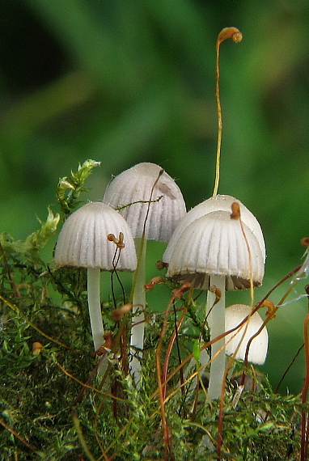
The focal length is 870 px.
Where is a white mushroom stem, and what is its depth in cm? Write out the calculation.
Position in the image: (138, 306)
Endpoints: (135, 381), (141, 238)
Apparent span = √((141 - 135)² + (381 - 238)²) = 143 px
Physical span ≈ 1.8 cm
Distance = focal length × physical span / apparent span = 870 × 1.8 / 143 = 11.0 cm
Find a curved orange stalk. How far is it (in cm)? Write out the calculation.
Position in the image: (219, 40)
Endpoints: (213, 194), (227, 27)
Apparent span = √((227 - 213)² + (194 - 27)²) = 168 px
Physical span ≈ 1.9 cm
Distance = focal length × physical span / apparent span = 870 × 1.9 / 168 = 9.8 cm
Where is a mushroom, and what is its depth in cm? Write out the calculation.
Position in the image: (146, 224)
Endpoints: (136, 381), (147, 162)
Apparent span = √((147 - 136)² + (381 - 162)²) = 219 px
Physical span ≈ 2.7 cm
Distance = focal length × physical span / apparent span = 870 × 2.7 / 219 = 10.7 cm
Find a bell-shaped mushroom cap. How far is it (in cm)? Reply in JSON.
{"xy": [216, 207], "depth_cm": 10.0}
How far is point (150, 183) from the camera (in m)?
0.107
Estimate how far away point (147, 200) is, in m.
0.107
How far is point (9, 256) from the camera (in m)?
0.121
